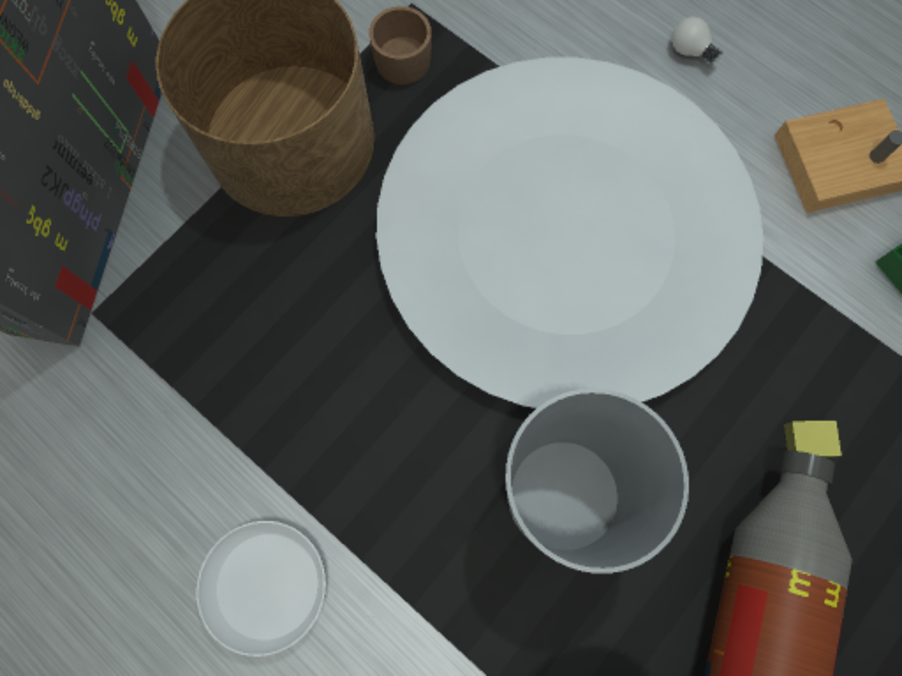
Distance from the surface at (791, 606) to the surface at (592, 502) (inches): 5in
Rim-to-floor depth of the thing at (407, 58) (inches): 1in
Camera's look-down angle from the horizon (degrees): 74°
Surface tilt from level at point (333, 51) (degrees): 90°
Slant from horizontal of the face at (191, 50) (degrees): 90°
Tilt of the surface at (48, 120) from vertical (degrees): 0°
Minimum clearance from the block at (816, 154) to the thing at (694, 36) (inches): 3in
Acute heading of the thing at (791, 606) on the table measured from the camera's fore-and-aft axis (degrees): 19°
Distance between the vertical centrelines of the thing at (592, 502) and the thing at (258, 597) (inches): 8in
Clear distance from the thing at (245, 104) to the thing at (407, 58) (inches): 1in
